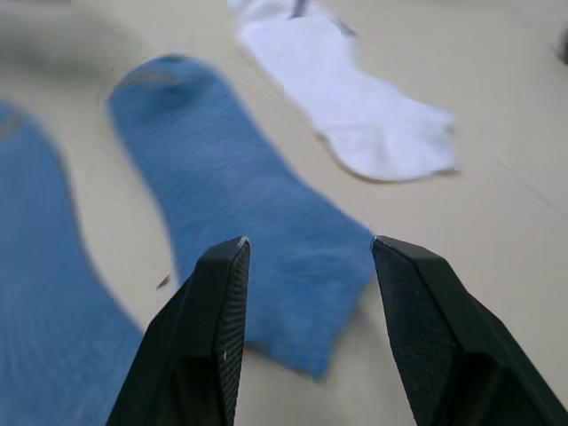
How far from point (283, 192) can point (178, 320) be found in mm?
129

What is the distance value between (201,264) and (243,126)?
0.155 metres

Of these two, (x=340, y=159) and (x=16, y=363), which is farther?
(x=340, y=159)

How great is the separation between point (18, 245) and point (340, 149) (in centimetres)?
17.5

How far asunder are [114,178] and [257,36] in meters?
0.172

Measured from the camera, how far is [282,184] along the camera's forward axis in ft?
0.628

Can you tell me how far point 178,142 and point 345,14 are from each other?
9.26 inches

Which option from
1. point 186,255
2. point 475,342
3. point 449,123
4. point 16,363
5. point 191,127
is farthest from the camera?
point 449,123

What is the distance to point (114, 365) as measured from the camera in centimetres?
12.7

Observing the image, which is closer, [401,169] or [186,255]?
[186,255]

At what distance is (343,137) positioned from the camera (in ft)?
0.744

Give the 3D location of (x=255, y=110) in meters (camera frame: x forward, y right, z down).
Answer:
(0.230, -0.018, -0.067)

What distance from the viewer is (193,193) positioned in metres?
0.179

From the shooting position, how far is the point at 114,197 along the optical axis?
0.176 m

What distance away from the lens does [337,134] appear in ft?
0.748

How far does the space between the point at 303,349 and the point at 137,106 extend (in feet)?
0.547

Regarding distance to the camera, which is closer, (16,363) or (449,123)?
(16,363)

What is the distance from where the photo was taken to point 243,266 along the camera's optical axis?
0.088m

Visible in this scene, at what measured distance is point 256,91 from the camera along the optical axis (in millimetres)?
242

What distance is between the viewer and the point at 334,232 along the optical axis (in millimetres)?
176

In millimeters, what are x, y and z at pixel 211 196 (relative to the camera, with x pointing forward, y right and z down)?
(178, -36, -8)

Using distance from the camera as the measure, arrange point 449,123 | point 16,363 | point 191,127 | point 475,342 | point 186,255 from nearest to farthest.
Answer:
point 475,342, point 16,363, point 186,255, point 191,127, point 449,123

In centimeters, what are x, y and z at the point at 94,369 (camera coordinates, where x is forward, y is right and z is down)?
(12.5, -6.9, 5.7)
